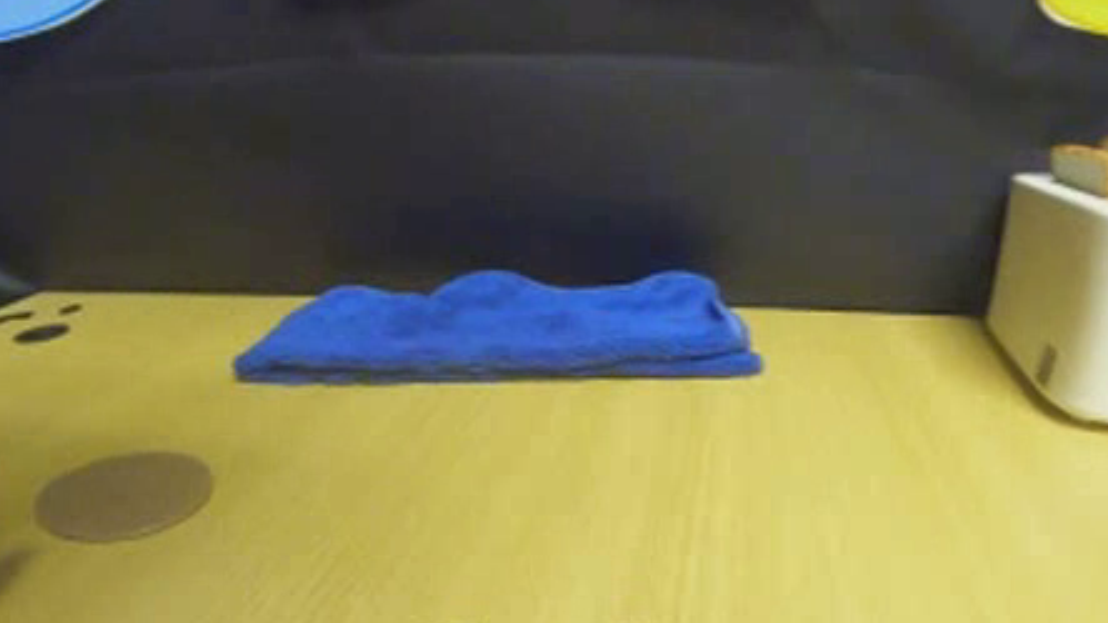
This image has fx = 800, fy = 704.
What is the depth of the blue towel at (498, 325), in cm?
58.8
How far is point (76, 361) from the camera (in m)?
0.581
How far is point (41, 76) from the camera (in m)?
0.569
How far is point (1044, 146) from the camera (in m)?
0.516
